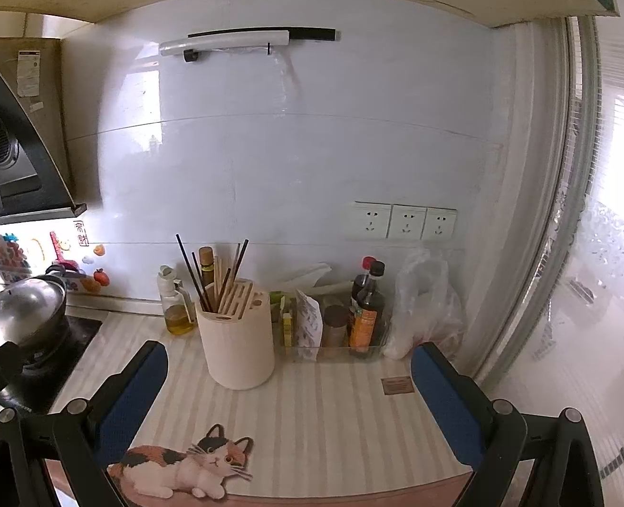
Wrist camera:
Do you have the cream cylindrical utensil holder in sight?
yes
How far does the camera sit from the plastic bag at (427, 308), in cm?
60.8 centimetres
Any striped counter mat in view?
yes
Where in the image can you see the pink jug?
no pink jug in view
